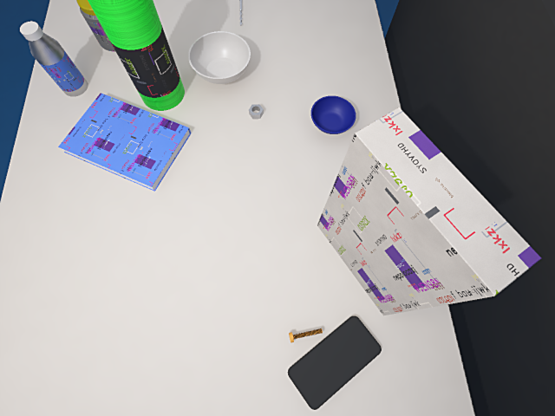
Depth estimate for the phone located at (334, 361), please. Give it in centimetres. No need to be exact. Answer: 51 centimetres.
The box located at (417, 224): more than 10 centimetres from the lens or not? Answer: Yes.
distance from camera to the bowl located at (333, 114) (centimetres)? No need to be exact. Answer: 68 centimetres.
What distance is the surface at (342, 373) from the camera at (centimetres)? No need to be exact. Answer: 50 centimetres.
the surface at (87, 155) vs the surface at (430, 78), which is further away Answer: The surface at (430, 78).
